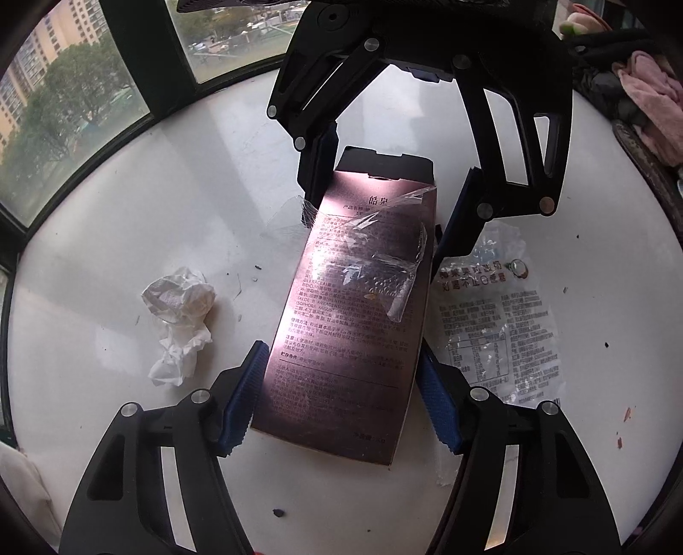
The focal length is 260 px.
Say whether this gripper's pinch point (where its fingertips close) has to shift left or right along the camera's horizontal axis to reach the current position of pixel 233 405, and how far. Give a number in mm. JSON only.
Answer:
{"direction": "left", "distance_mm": 33}

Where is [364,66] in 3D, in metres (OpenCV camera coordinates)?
(0.010, -0.087, 0.082)

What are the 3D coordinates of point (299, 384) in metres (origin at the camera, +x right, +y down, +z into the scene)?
(-0.015, 0.042, 0.095)

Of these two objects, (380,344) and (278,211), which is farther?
(278,211)

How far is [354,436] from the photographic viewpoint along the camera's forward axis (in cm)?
8.6

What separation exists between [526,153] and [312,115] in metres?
0.10

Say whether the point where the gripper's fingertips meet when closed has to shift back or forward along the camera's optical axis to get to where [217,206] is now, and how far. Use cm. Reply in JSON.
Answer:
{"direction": "forward", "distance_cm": 5.3}

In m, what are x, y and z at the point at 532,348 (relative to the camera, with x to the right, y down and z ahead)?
(0.110, 0.040, 0.115)

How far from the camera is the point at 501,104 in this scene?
234 millimetres

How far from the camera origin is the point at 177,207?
18.9cm

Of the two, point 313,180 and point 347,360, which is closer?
point 347,360

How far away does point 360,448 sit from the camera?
84 millimetres

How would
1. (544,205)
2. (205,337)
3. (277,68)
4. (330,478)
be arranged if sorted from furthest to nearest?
(277,68)
(205,337)
(330,478)
(544,205)

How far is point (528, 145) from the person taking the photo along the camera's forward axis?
69mm

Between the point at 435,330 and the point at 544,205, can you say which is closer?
the point at 544,205

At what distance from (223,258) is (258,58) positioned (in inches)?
13.72

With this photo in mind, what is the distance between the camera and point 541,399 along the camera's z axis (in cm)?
10.2

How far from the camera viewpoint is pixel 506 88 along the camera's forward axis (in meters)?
0.06

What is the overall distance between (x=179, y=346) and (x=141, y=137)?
35.2 centimetres

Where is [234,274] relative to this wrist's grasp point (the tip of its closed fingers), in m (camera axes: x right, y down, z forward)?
(-0.067, -0.036, 0.027)

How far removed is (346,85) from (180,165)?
0.21 metres

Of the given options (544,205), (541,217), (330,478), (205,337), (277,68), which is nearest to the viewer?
(544,205)

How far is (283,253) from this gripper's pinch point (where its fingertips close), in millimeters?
68

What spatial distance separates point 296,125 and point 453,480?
0.657ft

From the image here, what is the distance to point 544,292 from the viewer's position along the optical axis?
0.447 ft

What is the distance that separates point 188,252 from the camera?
16.8 centimetres

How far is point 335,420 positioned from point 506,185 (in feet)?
0.37
